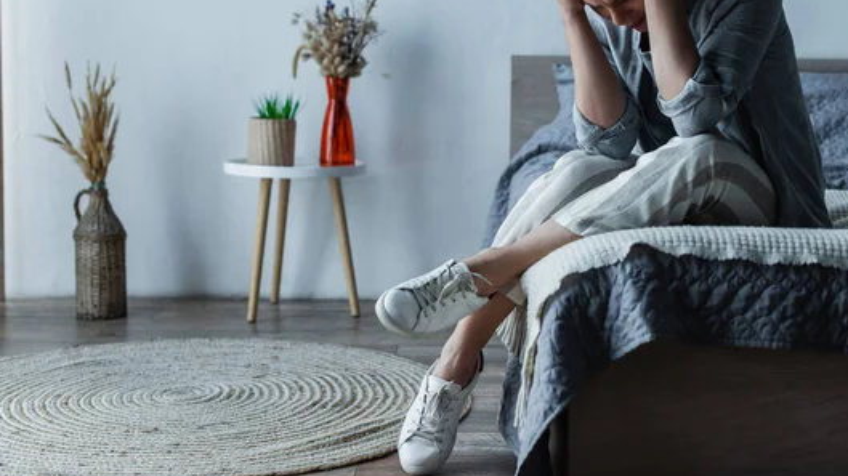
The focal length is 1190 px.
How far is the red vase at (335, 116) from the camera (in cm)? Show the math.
Edges: (337, 77), (337, 167)
Actual span ≈ 25.6 cm
Apparent span = 167 - 77 = 90 px
Depth = focal length * actual span / apparent span = 1190 * 25.6 / 90 = 338.5 cm
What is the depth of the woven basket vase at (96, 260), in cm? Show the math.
Edges: (99, 183), (99, 319)
Actual span ≈ 37.7 cm
Apparent span = 319 - 183 = 136 px
Depth = focal length * actual span / apparent span = 1190 * 37.7 / 136 = 329.9 cm
